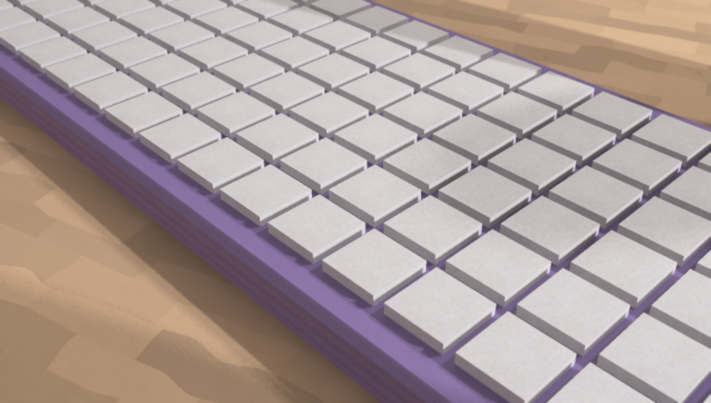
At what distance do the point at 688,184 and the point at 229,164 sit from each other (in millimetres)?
115

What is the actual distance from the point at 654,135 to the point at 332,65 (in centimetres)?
9.9

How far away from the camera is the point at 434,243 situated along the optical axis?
0.575 feet

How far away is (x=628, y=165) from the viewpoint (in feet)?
0.66

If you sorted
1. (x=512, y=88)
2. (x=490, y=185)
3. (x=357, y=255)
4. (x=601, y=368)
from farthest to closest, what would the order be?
(x=512, y=88) → (x=490, y=185) → (x=357, y=255) → (x=601, y=368)

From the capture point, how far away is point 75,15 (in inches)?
11.22

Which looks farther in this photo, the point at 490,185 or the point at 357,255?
the point at 490,185

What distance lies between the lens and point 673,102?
0.26 metres

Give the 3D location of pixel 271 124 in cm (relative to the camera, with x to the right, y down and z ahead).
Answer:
(-2.3, -2.1, 21.9)

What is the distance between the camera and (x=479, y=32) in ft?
1.02

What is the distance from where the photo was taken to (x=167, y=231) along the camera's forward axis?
20.8 cm

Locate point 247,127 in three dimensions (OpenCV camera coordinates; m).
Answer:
(-0.030, -0.021, 0.222)

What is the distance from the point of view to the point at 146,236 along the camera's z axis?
0.676 ft

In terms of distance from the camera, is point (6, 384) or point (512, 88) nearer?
point (6, 384)

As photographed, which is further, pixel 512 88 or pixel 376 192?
pixel 512 88

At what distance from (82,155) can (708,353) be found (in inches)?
6.78

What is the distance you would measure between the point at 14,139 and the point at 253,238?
0.11 m

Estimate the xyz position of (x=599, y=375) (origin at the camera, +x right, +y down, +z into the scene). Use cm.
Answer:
(4.5, 3.2, 14.3)

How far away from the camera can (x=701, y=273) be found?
6.65 inches

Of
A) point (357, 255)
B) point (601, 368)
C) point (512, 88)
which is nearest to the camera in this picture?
point (601, 368)

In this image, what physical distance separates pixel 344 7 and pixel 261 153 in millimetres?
100

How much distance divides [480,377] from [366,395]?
0.03 metres

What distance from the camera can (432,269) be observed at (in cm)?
17.2
